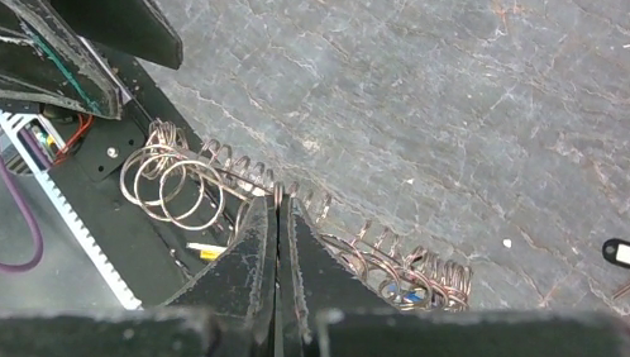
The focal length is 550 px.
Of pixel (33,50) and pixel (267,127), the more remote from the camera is pixel (267,127).
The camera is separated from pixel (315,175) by 51.6 centimetres.
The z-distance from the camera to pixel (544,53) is 50.9 centimetres.
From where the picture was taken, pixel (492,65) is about 51.3 centimetres away.
